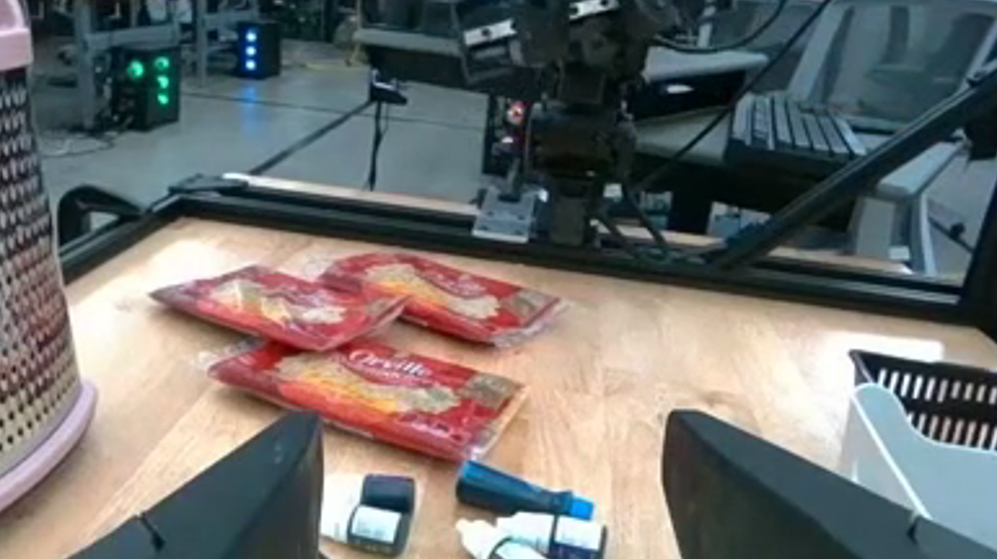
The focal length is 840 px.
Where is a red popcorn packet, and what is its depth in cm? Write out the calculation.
Position in the image: (467, 306)
Opposite edges: (331, 265), (542, 327)
Size in the image = √((542 - 331)² + (327 - 265)²) = 220 px
Physical size ≈ 16.8 cm
Distance = focal length × physical size / size in the image = 840 × 16.8 / 220 = 64.1 cm
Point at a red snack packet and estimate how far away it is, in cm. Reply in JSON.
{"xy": [270, 306], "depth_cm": 56.1}
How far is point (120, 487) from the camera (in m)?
0.40
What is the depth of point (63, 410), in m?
0.40
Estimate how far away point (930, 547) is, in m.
0.07
